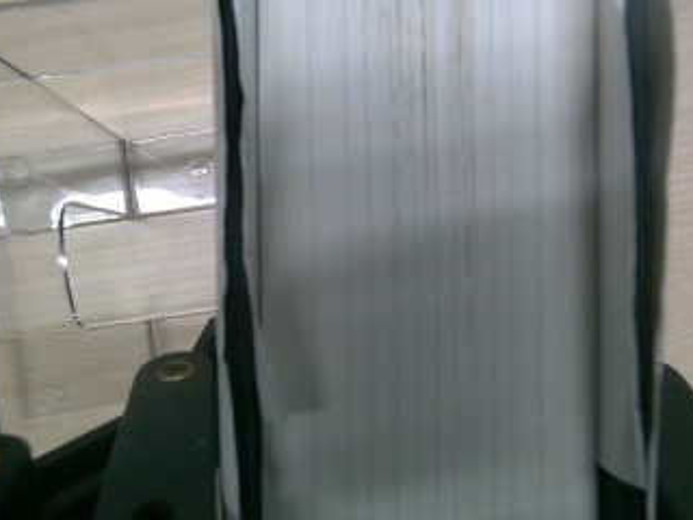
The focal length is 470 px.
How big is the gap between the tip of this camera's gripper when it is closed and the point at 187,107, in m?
0.18

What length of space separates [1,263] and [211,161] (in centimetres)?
12.2

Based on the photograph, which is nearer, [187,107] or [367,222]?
[367,222]

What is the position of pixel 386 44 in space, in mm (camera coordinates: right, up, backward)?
(5, 30, -65)

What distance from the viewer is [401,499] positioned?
0.222ft

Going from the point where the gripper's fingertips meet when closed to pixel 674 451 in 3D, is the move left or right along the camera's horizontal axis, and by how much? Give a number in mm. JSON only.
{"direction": "right", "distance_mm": 35}

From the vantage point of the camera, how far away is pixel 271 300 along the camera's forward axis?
66 mm

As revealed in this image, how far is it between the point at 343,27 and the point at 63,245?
233 millimetres

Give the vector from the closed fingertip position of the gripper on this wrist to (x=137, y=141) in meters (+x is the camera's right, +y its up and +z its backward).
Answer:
(-0.117, 0.070, -0.132)

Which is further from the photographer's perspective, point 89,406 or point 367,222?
point 89,406

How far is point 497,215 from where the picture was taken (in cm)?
6.6

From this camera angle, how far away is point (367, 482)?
0.221 feet

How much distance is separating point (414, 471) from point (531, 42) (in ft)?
0.20

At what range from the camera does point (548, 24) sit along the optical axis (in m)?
0.07

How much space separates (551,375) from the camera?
6.7cm

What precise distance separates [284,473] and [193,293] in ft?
0.64

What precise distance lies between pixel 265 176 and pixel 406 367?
3.3cm

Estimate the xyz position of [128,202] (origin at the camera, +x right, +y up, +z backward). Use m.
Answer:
(-0.116, 0.030, -0.245)

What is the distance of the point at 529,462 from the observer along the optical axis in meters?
0.07

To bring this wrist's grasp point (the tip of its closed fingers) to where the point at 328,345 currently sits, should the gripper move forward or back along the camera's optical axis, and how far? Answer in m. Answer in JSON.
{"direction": "back", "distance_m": 0.047}

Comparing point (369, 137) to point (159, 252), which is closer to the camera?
point (369, 137)

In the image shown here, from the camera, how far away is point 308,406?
0.219 ft

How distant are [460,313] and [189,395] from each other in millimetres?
41

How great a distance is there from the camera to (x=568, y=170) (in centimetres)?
6.6

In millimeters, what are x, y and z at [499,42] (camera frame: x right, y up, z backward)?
(21, 30, -65)
